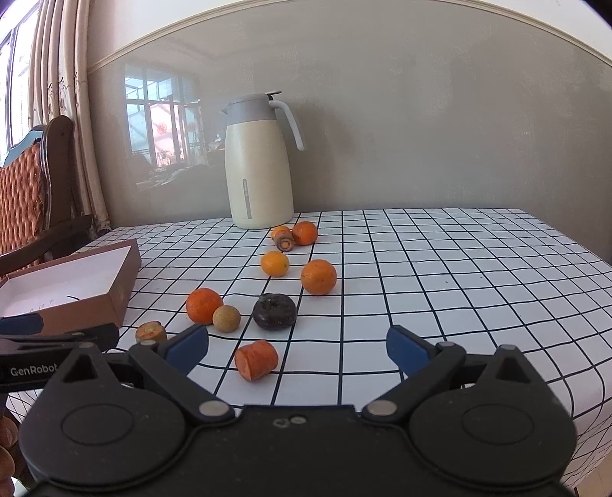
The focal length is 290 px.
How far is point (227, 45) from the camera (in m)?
0.542
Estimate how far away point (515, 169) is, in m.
0.548
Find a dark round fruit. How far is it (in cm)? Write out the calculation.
Pixel: (275, 311)
Opposite edges: (252, 311), (296, 311)
Size in pixels = 296 - 252 = 44 px
Real size: about 4.3 cm
Distance from the camera = focal length * real size / size in pixels = 290 * 4.3 / 44 = 28.3 cm
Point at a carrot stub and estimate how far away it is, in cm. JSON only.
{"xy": [256, 359], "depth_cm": 20.2}
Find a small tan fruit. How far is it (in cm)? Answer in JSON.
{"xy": [226, 318], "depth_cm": 26.3}
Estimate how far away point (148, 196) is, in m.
0.730
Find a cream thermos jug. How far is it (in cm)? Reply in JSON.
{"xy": [258, 173], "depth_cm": 52.5}
